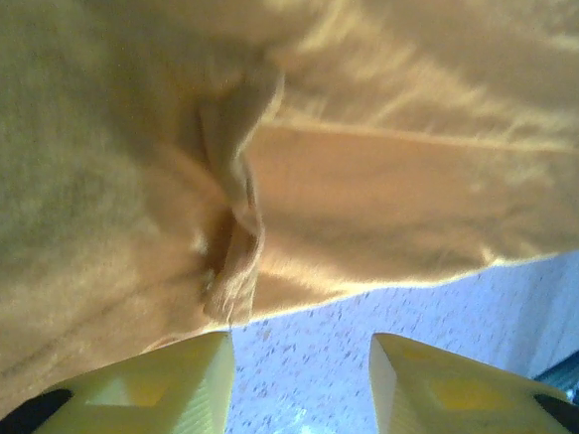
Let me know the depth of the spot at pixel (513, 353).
38.8cm
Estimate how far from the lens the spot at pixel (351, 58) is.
13.1cm
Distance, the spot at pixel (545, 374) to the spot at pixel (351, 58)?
55.3cm
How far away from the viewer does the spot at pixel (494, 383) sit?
6.6cm
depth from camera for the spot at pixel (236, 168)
10.6cm
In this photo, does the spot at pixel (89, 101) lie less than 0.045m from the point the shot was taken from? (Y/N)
N
